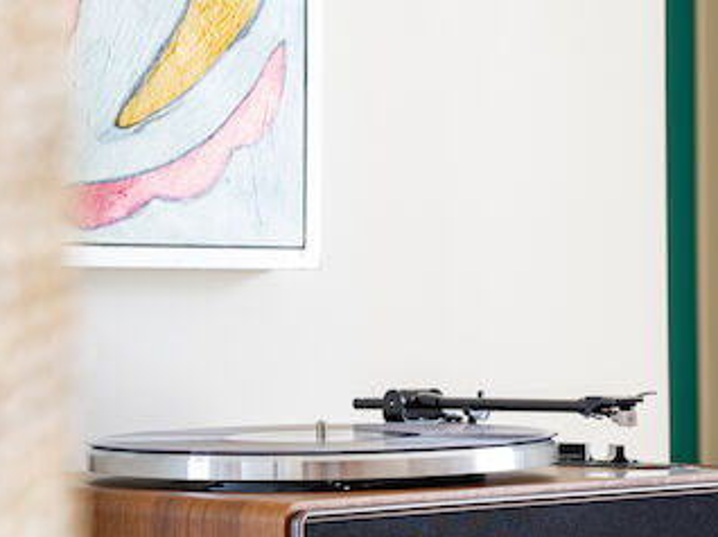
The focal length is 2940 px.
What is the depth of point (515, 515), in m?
1.915
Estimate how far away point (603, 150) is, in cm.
264.4
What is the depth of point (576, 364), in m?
2.617
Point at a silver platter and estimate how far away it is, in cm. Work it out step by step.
Location: (319, 454)
Opposite edges: (89, 459), (554, 450)
Apparent size = sqrt((554 - 89)**2 + (459 - 450)**2) = 465 px
Actual size ~ 30.1 cm
Depth = focal length * actual size / apparent size = 2940 * 30.1 / 465 = 190.3 cm
